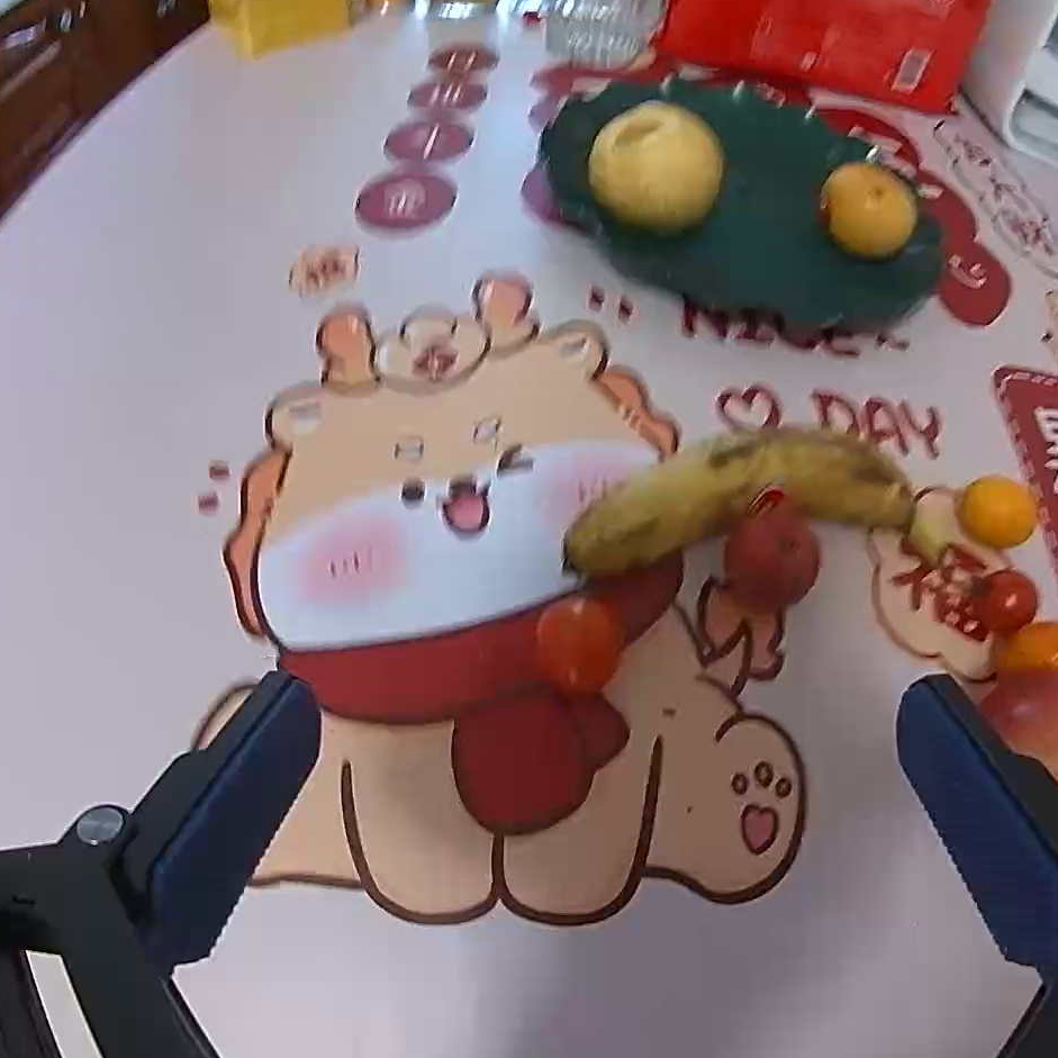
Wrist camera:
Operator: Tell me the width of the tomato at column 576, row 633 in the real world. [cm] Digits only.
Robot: 2.7
